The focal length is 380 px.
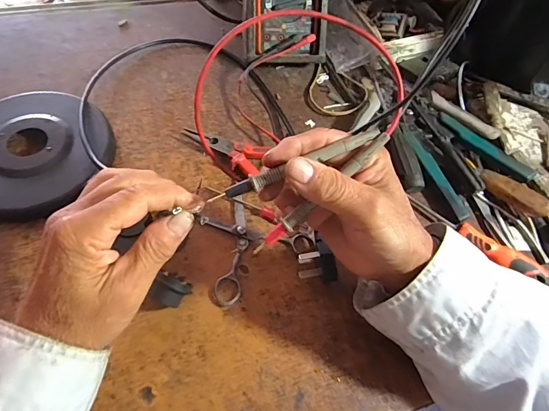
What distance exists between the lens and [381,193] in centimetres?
25.3

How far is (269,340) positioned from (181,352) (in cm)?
7.6

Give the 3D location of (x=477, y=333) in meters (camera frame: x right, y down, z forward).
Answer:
(0.143, 0.089, 0.275)

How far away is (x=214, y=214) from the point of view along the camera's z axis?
0.398 metres

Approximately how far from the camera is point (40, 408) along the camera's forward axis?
0.217m

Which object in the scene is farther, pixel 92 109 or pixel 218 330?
pixel 92 109

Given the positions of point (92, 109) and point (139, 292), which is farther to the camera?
point (92, 109)

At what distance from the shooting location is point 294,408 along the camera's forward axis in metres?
0.322

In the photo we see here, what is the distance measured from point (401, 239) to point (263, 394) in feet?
0.574

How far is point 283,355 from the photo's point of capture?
0.340m

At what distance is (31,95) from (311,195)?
1.193 ft

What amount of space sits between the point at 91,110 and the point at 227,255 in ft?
0.759

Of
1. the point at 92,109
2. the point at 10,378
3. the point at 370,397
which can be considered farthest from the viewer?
the point at 92,109

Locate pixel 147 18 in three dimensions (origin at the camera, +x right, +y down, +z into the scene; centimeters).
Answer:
(-18.9, -27.8, 54.1)

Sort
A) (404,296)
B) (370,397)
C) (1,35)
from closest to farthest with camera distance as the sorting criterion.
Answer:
(404,296)
(370,397)
(1,35)

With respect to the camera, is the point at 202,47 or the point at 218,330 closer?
the point at 218,330

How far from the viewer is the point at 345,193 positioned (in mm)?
242

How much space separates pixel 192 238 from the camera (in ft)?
1.251

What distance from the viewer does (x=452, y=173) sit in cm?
44.7

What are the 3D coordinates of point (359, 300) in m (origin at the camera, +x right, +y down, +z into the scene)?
(0.070, 0.077, 0.322)

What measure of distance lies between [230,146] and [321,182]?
20.6 cm

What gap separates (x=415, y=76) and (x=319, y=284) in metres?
0.331

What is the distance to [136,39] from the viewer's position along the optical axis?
0.516m
